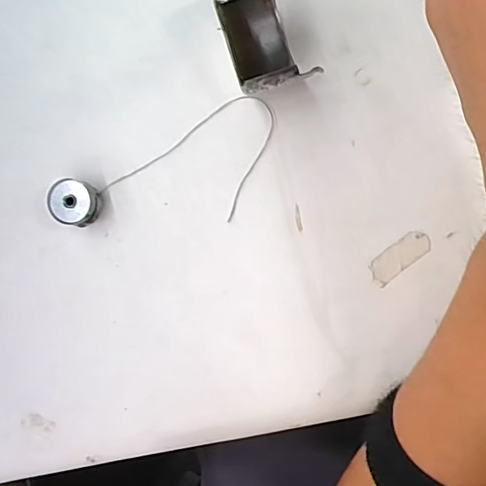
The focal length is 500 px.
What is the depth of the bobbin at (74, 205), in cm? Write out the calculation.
Opposite edges: (46, 202), (102, 202)
Physical size: about 2.8 cm
Size in the image = 102 - 46 = 56 px
Distance = focal length * physical size / size in the image = 500 * 2.8 / 56 = 25.0 cm
